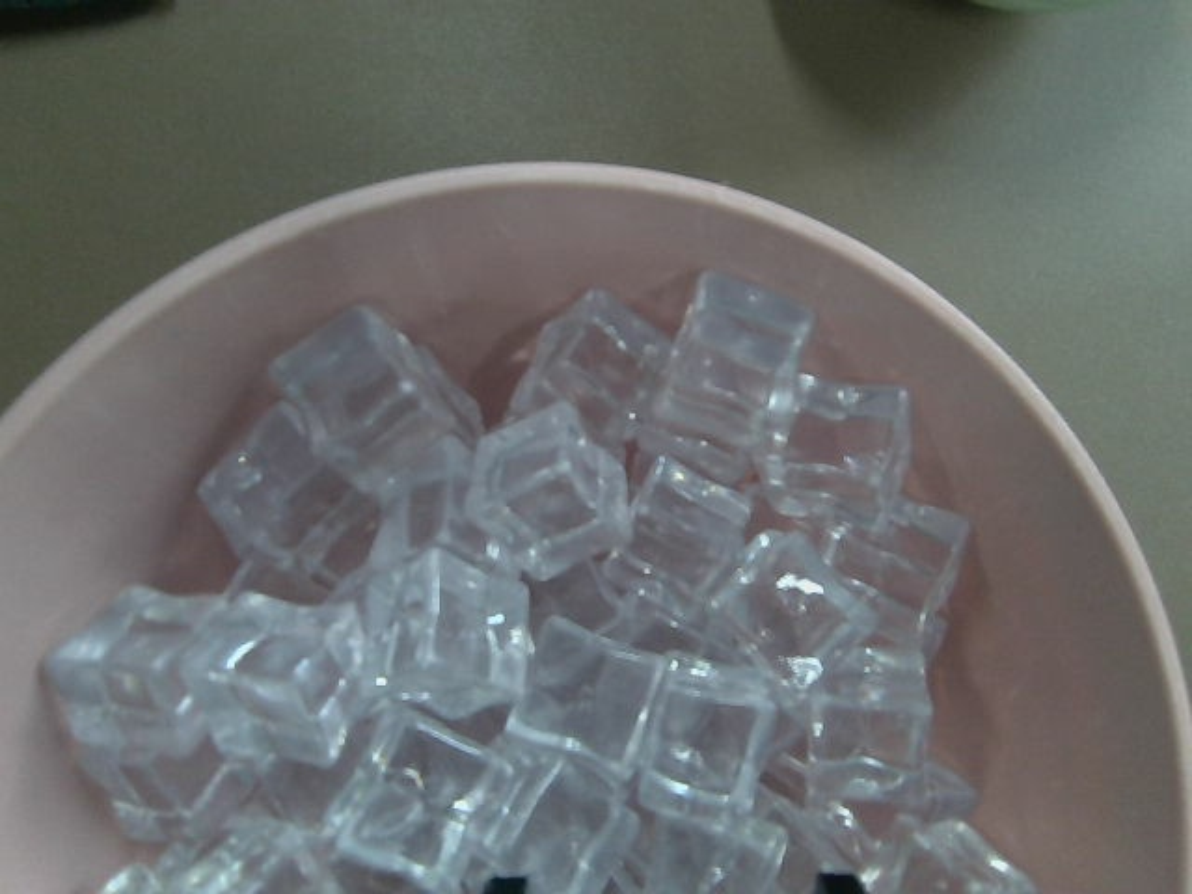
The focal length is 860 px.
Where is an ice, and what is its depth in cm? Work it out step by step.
Position in the image: (548, 494)
Opposite edges: (514, 423), (579, 561)
Size in the image = sqrt((579 - 514)**2 + (561 - 423)**2) = 153 px
Real size ~ 2.8 cm
Depth = focal length * real size / size in the image = 860 * 2.8 / 153 = 15.7 cm
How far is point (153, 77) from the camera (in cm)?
22.0
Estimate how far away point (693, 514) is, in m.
0.164
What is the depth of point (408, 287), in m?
0.148
